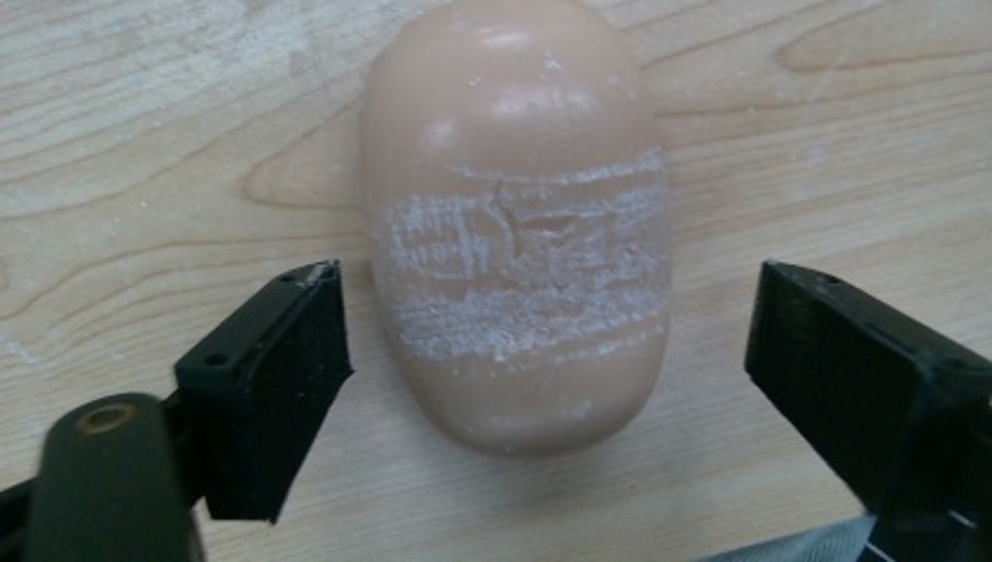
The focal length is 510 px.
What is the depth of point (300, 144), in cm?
10.5
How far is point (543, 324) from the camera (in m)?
0.082
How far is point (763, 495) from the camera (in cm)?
13.8
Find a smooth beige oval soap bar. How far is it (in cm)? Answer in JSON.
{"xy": [515, 181], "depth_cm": 7.5}
